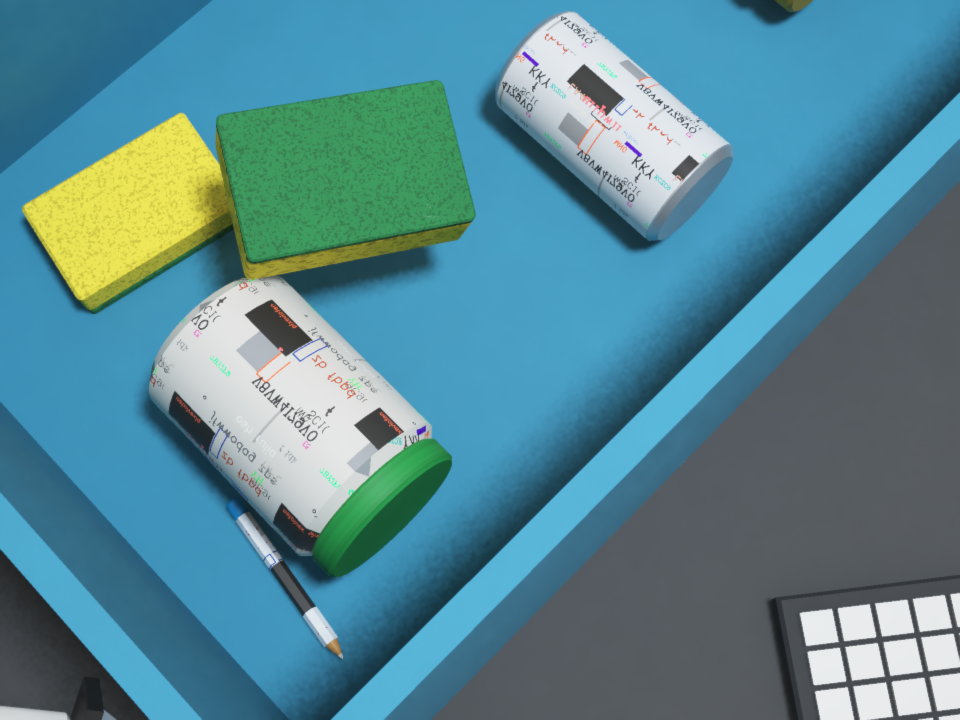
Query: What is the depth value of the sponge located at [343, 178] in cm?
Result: About 59.2 cm
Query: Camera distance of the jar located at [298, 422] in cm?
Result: About 58.0 cm
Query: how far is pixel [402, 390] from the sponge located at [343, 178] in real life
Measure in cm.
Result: About 13.4 cm
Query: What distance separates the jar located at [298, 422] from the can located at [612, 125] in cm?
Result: About 22.6 cm
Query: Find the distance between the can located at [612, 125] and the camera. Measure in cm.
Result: About 65.2 cm
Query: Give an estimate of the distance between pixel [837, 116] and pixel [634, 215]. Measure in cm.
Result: About 15.1 cm
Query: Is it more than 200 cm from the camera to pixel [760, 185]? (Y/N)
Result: N
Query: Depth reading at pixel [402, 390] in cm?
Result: About 67.7 cm
